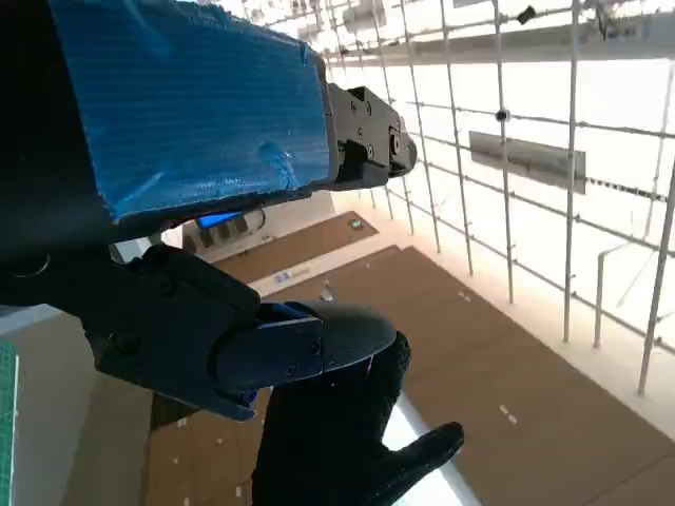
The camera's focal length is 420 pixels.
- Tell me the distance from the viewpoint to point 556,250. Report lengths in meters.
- Around 2.870 meters.
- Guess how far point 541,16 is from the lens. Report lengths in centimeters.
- Around 225.5 centimeters.
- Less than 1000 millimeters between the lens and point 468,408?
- No.
